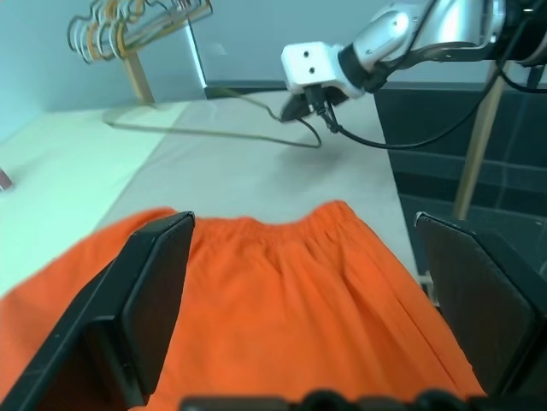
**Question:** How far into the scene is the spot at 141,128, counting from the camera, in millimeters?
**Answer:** Approx. 677 millimeters.

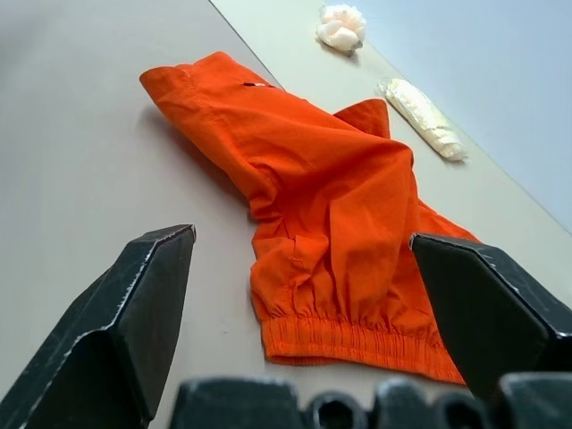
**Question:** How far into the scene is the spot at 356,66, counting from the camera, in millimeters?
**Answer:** Approx. 614 millimeters.

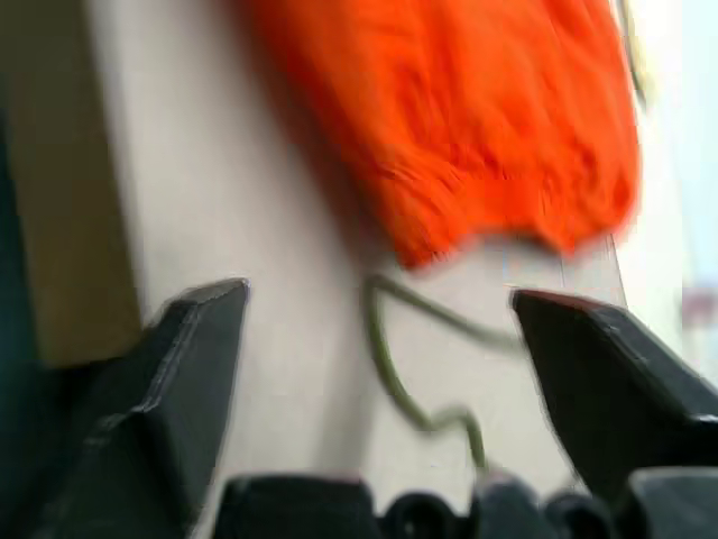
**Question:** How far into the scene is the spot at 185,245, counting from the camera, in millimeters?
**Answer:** Approx. 111 millimeters.

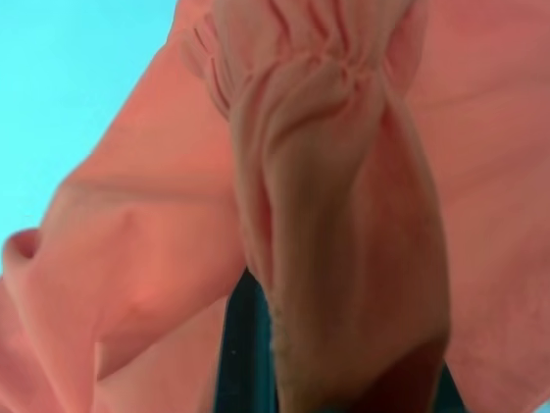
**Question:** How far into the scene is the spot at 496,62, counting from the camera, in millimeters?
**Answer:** Approx. 136 millimeters.

